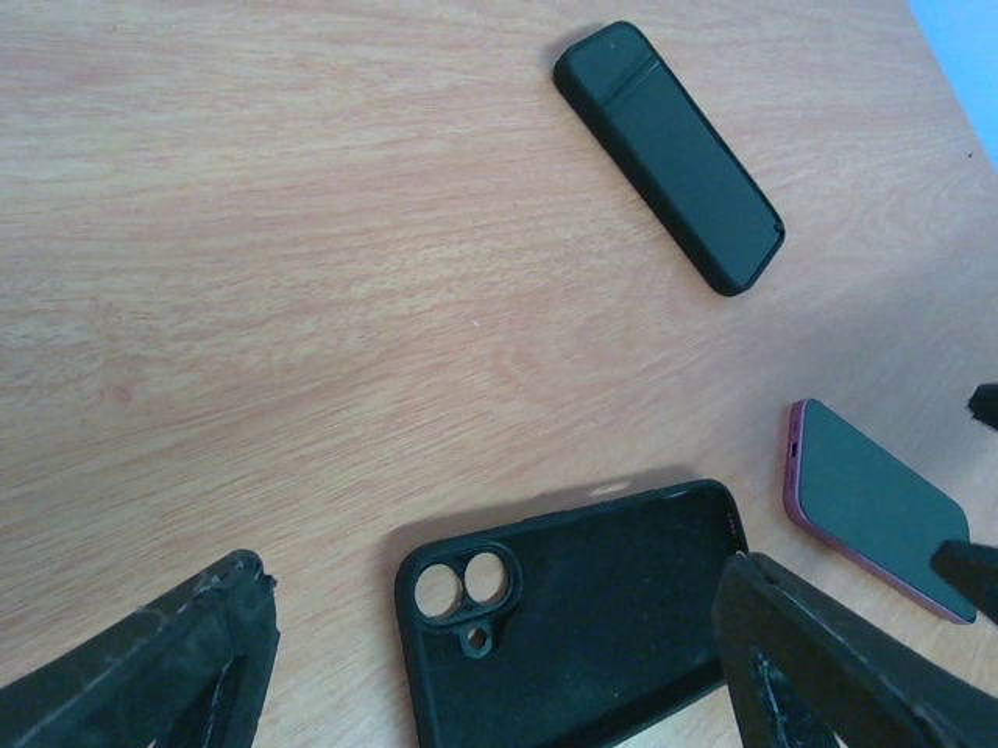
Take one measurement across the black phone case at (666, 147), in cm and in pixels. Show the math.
Physical size ≈ 15.4 cm
Edges: (583, 39), (762, 271)
Size in the image = √((762 − 583)² + (271 − 39)²) = 293 px
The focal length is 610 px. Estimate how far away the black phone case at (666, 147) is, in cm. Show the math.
Distance from the camera = focal length × physical size / size in the image = 610 × 15.4 / 293 = 32.1 cm
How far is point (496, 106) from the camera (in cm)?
28.1
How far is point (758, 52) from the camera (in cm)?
43.6
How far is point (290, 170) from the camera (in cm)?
21.7
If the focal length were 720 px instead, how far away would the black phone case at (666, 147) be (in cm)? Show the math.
Distance from the camera = focal length × physical size / size in the image = 720 × 15.4 / 293 = 37.8 cm
